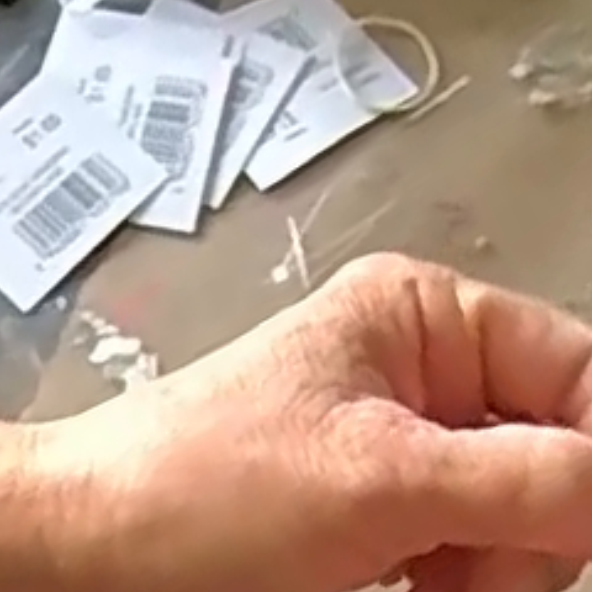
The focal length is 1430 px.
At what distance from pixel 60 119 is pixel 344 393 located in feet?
0.61

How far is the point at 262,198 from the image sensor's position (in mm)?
401

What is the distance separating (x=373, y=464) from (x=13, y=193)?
0.19 meters

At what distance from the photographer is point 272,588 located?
247 mm

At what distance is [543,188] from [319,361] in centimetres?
16.8

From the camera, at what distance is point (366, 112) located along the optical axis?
41.4 centimetres

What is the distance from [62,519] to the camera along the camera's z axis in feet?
0.80

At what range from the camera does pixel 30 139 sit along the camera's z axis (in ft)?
1.32

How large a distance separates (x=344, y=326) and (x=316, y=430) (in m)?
0.02

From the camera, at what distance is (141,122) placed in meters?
0.41

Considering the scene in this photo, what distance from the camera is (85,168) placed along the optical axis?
0.40 m

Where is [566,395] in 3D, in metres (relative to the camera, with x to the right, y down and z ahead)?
(0.049, 0.018, 0.268)

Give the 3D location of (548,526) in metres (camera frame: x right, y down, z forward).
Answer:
(0.041, 0.038, 0.242)

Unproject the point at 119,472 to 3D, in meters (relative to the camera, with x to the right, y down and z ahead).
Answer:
(-0.030, 0.030, 0.244)

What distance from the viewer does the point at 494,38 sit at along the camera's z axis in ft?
1.40

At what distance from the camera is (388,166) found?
40.5 cm

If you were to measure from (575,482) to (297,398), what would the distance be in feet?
0.16
